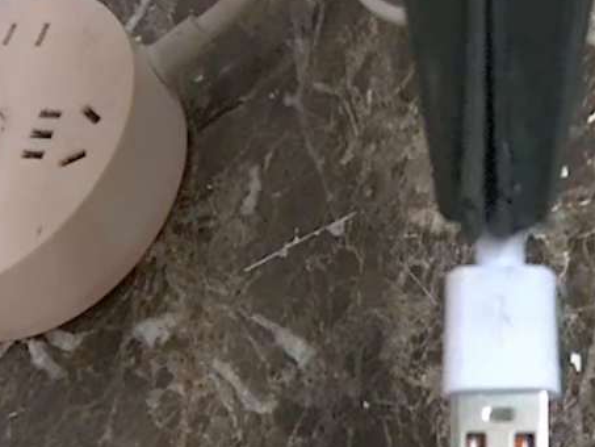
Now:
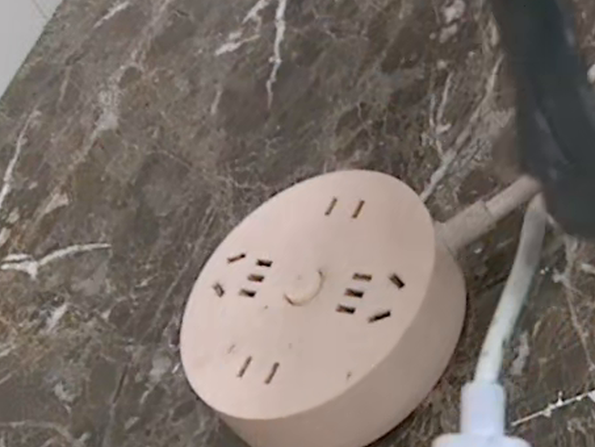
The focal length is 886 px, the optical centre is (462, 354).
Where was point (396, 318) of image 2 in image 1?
[92, 159]
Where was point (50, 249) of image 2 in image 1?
out of view
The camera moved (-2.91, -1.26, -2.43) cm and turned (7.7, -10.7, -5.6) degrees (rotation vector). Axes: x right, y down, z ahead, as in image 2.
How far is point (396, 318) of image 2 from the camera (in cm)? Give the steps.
Match in image 1: (92, 159)
Lens distortion: small, but non-square pixels can throw off triangulation
Depth ≈ 28.4 cm
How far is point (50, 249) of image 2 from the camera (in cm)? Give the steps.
Match in image 1: out of view, so can't triangulate
Depth ≈ 43.8 cm
